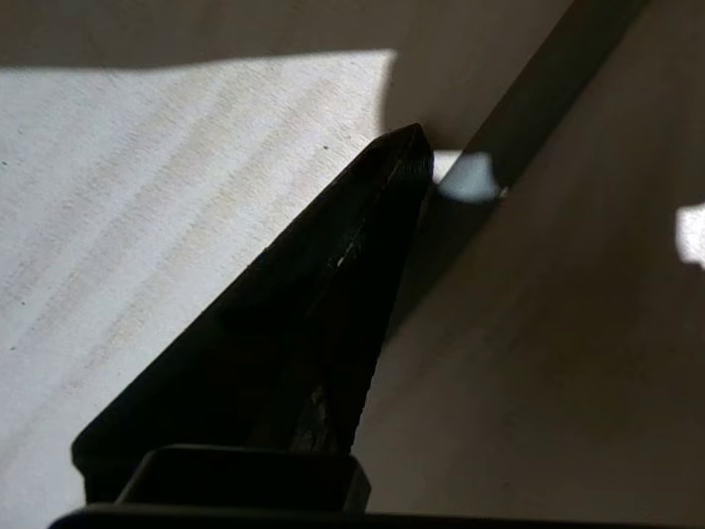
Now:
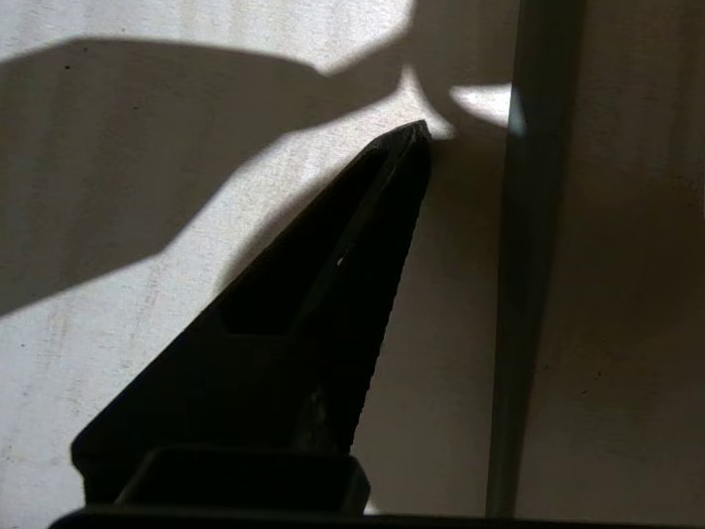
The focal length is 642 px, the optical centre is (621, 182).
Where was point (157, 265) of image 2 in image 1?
hidden
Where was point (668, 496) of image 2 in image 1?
out of view
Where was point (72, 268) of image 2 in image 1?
hidden
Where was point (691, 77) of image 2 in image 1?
out of view
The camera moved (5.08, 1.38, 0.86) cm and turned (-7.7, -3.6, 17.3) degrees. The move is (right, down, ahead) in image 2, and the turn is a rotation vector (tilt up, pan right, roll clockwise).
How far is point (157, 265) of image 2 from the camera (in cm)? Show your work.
Match in image 1: hidden, so can't triangulate
Depth by eye ≈ 12.0 cm
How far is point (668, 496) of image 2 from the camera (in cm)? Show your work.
Match in image 1: out of view, so can't triangulate
Depth by eye ≈ 13.6 cm
